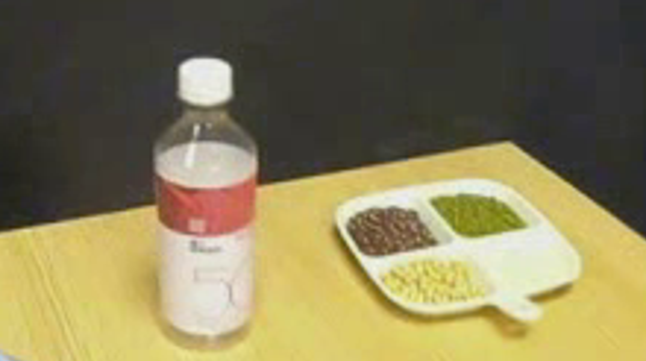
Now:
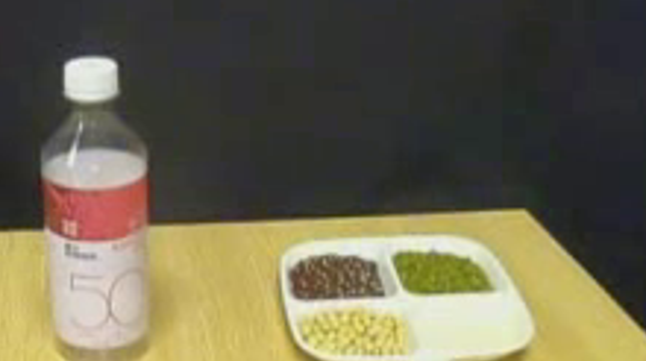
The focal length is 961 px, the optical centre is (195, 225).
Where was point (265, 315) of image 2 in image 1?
[340, 274]
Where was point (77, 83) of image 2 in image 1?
[192, 86]
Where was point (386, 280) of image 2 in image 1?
[434, 227]
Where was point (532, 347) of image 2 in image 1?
[581, 273]
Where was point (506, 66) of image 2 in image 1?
[482, 18]
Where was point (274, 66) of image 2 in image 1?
[279, 36]
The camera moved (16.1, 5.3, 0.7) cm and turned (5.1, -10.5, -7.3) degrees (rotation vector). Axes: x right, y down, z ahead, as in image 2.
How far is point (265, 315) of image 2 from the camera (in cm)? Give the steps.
Same point in image 1: (340, 274)
Lens distortion: too large to triangulate
Depth by eye ≈ 59.4 cm
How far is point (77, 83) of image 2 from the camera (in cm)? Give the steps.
Same point in image 1: (192, 86)
Lens distortion: too large to triangulate
Depth by eye ≈ 48.4 cm
